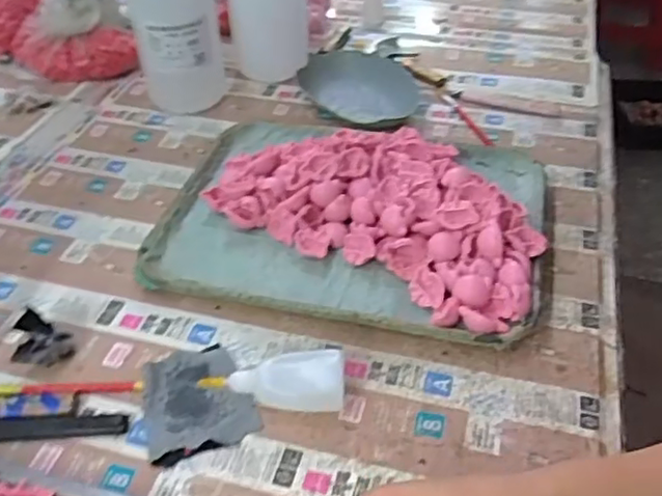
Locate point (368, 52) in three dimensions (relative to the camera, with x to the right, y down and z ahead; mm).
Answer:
(48, -249, 834)

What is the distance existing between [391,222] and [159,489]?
0.282 meters

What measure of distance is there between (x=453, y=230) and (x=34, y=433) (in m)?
0.354

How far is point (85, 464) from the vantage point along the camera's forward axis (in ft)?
1.453

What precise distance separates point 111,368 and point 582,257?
405mm

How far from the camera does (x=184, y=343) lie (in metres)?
0.522

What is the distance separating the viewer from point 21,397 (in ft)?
1.542

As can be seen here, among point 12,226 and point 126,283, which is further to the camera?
point 12,226

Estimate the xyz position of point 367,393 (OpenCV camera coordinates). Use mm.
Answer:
(27, 107, 480)

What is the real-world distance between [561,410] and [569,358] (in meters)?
0.048

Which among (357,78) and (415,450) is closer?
(415,450)

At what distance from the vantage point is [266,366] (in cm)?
46.7

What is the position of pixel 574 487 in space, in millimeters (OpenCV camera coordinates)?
(124, 122, 334)

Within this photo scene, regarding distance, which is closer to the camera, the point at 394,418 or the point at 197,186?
the point at 394,418

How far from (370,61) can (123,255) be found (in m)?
0.396

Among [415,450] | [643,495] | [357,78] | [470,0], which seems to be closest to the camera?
[643,495]

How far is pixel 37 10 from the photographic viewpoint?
0.826m

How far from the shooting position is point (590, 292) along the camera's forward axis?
547mm

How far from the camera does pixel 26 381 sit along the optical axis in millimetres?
493

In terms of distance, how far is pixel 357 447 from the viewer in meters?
0.447

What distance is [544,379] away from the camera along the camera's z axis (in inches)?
19.06

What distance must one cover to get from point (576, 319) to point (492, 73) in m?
0.394

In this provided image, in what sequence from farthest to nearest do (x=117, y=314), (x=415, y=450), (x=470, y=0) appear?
1. (x=470, y=0)
2. (x=117, y=314)
3. (x=415, y=450)
